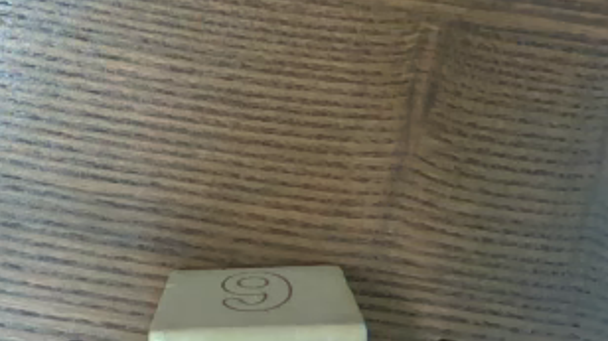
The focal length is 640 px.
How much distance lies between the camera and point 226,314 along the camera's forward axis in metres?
0.094

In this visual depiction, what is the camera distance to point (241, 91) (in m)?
0.115

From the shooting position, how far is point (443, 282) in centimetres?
12.2

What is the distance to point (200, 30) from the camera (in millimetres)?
113

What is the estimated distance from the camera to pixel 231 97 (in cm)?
11.5

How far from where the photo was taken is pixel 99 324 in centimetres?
11.8

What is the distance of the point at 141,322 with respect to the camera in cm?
11.9

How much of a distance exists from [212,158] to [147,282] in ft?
0.086

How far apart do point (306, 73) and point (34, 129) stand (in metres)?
0.050

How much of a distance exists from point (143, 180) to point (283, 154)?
0.026 m

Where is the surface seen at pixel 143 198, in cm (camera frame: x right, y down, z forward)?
(-3.0, 0.5, 11.6)

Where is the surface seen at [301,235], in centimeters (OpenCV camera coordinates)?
(-0.1, 1.2, 11.9)

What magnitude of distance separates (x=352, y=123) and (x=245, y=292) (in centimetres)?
3.6

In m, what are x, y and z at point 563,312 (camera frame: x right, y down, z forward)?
(0.049, 0.027, 0.125)

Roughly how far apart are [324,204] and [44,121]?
0.174ft

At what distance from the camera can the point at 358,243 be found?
4.72 inches

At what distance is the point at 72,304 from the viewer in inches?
4.62

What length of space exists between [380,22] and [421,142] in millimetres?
23
